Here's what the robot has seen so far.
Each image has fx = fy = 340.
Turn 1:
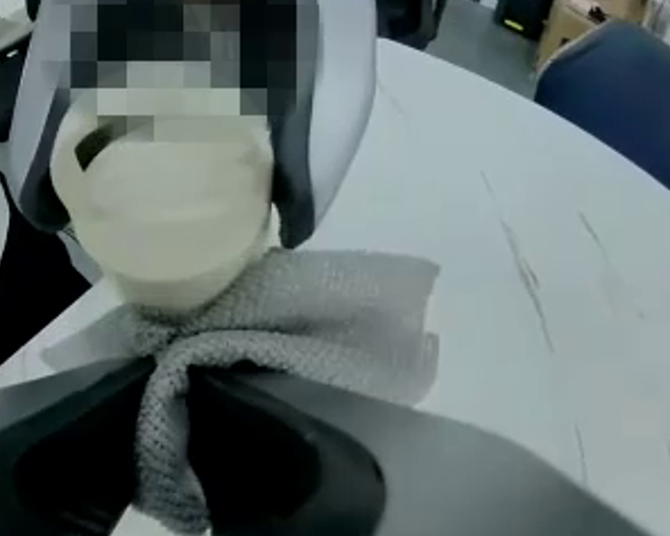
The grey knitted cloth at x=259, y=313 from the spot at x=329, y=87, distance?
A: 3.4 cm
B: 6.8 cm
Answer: B
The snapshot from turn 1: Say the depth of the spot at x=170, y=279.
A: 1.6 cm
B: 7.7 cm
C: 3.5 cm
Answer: B
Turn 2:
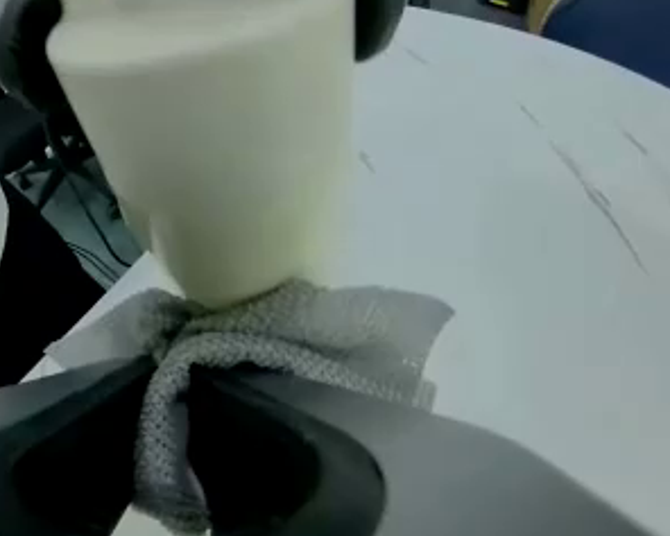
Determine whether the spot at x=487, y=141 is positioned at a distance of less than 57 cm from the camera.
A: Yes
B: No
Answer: A
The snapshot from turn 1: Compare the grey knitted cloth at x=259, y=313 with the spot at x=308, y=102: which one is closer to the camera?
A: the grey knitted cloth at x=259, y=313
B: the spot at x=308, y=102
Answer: B
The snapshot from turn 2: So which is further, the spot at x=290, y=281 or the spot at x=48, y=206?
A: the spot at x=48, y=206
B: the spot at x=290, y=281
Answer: A
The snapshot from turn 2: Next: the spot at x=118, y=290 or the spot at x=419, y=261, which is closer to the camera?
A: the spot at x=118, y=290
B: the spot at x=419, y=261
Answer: A
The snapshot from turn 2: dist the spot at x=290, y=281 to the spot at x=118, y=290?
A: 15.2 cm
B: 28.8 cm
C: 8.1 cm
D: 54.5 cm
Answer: A
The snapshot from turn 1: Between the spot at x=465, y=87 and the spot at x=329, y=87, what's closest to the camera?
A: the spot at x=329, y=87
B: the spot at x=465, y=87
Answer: A
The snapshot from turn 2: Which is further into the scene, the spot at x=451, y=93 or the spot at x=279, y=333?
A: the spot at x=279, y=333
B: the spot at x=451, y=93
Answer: B
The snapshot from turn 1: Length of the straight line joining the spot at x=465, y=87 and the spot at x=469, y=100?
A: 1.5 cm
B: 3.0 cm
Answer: B
